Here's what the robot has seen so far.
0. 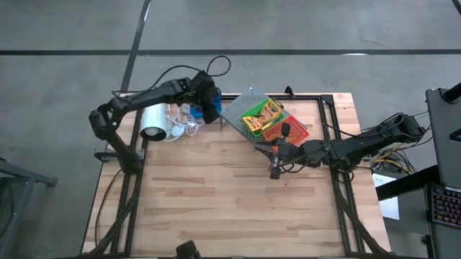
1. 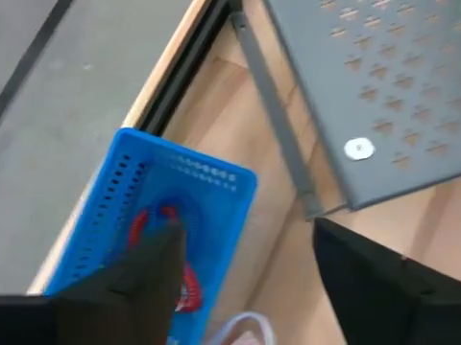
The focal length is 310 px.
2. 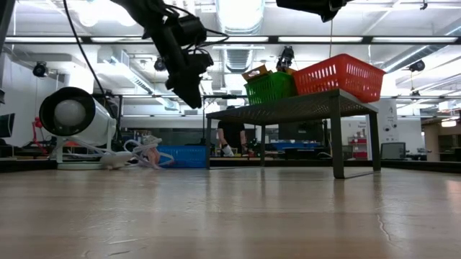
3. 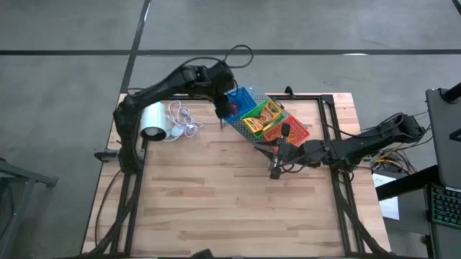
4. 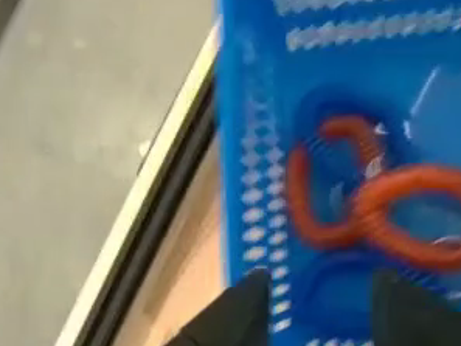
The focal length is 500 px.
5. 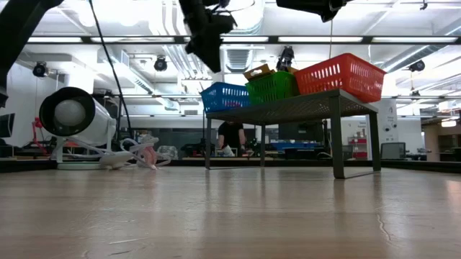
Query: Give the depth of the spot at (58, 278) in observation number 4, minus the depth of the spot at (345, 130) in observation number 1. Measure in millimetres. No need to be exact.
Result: 1164
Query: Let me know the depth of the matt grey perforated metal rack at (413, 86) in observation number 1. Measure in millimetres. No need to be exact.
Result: 127
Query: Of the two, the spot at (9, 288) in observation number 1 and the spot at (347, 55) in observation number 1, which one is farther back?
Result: spot at (9, 288) in observation number 1
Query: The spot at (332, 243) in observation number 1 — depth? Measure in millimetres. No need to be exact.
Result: 92
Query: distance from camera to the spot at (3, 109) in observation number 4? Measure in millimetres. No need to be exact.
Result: 1453
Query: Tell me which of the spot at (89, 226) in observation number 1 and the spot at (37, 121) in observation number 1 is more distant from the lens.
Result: spot at (37, 121) in observation number 1
